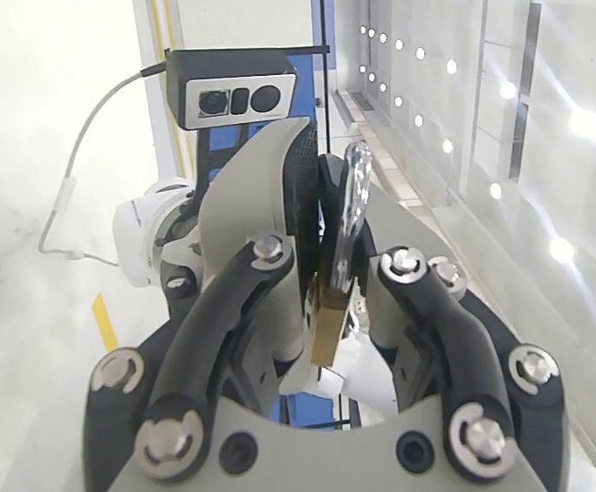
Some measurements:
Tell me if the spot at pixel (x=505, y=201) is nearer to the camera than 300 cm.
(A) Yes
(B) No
B
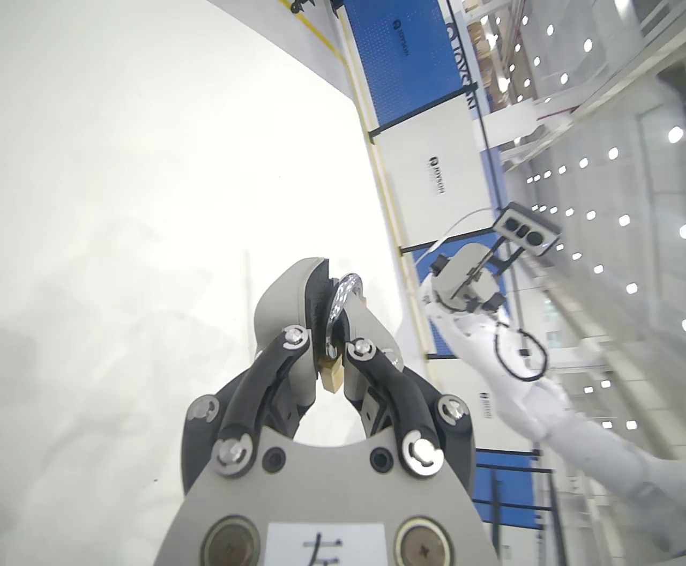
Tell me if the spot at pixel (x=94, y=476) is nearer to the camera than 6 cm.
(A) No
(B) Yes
A
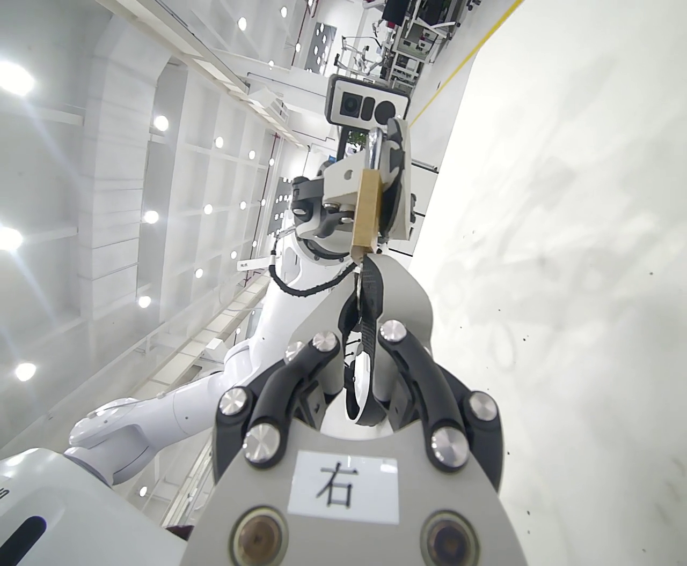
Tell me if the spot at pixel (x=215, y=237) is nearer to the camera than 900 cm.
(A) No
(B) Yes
B
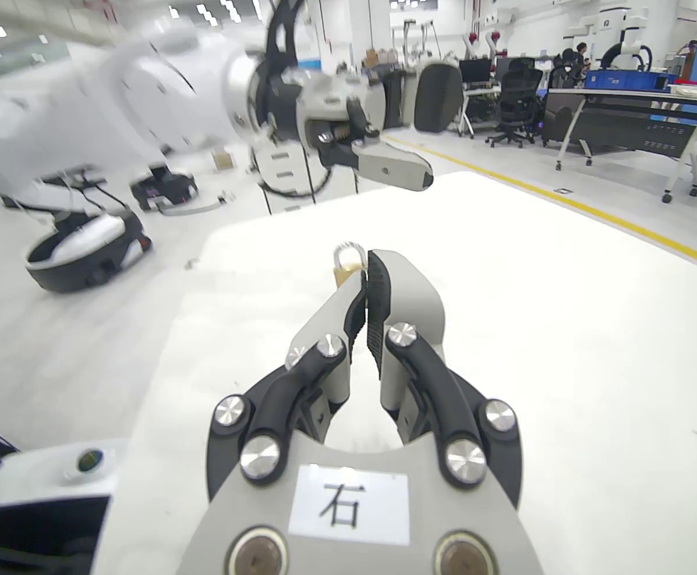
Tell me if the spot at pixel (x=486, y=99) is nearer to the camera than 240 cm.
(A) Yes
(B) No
B
